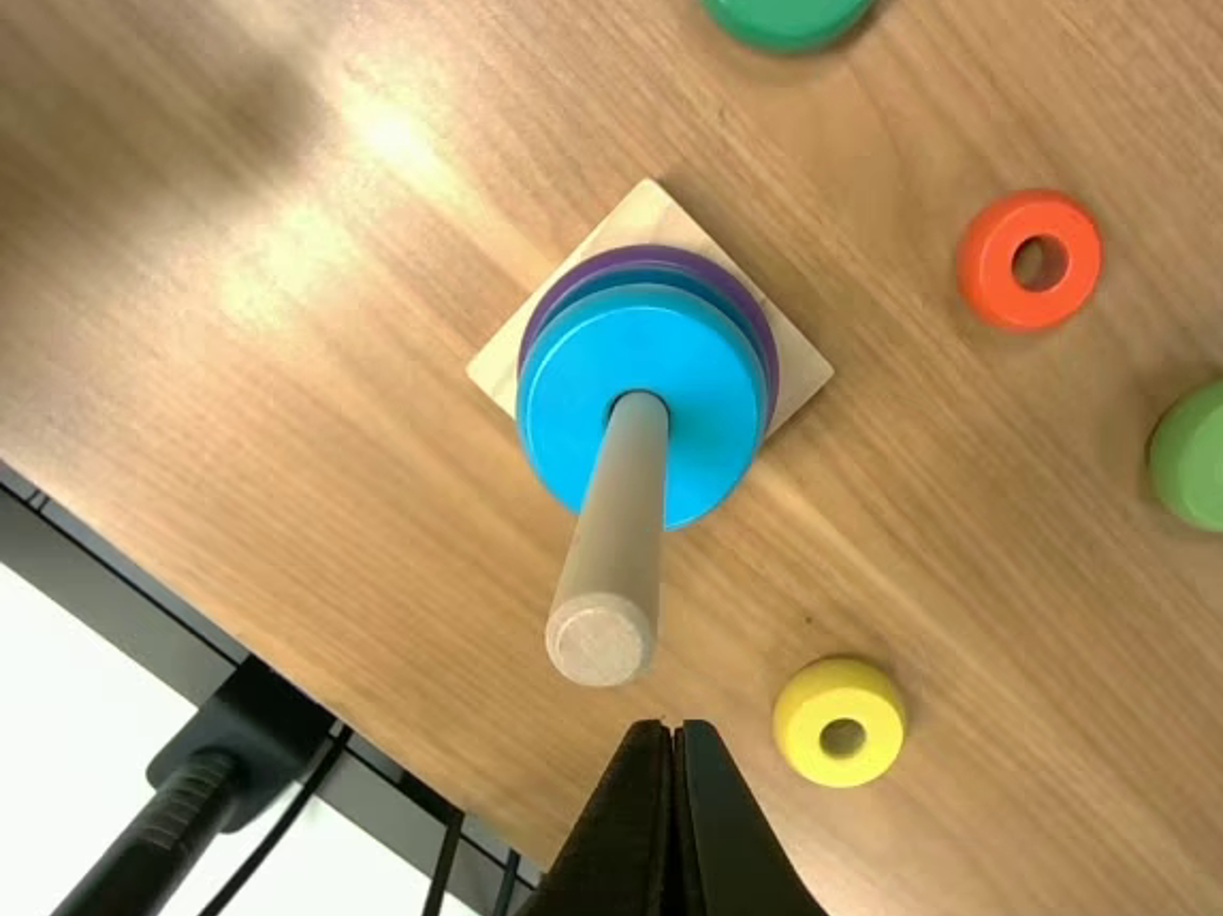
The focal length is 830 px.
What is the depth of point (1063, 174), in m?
0.26
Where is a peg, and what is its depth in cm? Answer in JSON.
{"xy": [622, 530], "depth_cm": 12.4}
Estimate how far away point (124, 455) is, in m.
0.29
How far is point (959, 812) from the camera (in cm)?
33.7
